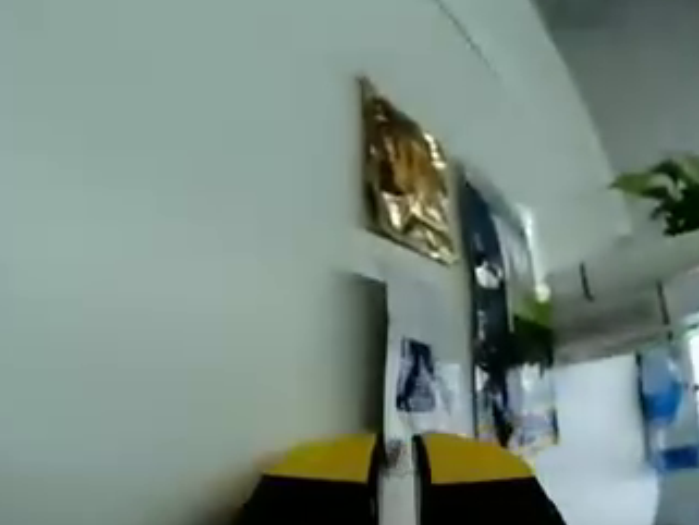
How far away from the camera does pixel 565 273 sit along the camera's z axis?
0.923ft

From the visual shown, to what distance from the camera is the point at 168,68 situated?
0.101m

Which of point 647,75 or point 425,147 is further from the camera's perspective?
point 647,75

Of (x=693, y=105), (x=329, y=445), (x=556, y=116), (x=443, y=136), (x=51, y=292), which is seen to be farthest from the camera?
(x=693, y=105)

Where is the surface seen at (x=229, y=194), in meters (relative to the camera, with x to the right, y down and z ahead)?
(-0.030, -0.016, 0.111)

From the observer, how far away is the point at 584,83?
2.408 metres

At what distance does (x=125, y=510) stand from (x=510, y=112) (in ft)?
1.243

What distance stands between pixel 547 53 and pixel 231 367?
3.003 ft

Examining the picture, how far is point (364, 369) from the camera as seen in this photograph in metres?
0.137

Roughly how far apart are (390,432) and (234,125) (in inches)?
3.80

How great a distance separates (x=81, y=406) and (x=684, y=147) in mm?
2734

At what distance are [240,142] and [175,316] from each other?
0.164ft

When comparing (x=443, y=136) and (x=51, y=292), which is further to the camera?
(x=443, y=136)

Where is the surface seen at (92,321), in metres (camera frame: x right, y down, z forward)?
(-0.049, 0.012, 0.077)

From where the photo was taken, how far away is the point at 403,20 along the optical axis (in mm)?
222

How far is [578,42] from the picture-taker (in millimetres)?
2478

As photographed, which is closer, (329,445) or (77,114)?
(77,114)

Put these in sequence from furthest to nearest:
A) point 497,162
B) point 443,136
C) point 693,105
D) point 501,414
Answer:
point 693,105 > point 497,162 > point 443,136 > point 501,414

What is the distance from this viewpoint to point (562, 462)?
26.9 cm

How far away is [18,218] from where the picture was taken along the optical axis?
0.068 metres

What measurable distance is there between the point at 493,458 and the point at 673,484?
2.466m

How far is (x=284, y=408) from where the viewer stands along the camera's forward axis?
0.109 meters

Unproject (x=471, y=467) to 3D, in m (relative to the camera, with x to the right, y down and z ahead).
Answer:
(0.024, 0.044, 0.088)
